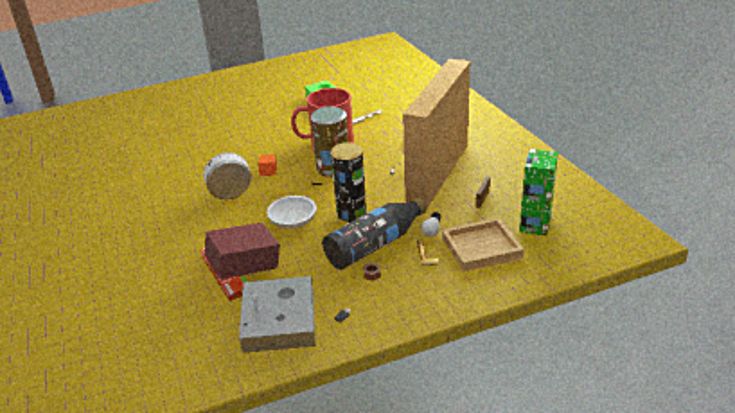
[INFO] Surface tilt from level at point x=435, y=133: 90 degrees
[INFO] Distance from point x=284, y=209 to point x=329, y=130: 168 millimeters
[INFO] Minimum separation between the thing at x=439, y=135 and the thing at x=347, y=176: 71 millimeters
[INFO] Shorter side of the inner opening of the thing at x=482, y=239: 76 millimeters
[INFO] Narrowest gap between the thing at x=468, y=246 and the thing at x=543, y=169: 24 millimeters
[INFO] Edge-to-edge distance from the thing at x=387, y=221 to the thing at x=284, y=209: 80 millimeters
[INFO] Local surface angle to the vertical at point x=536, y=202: 0 degrees
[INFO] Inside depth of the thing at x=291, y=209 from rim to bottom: 19 millimeters
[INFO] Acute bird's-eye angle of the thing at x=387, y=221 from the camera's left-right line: 40 degrees
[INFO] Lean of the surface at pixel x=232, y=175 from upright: 0 degrees
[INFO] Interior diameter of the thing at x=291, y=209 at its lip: 77 millimeters
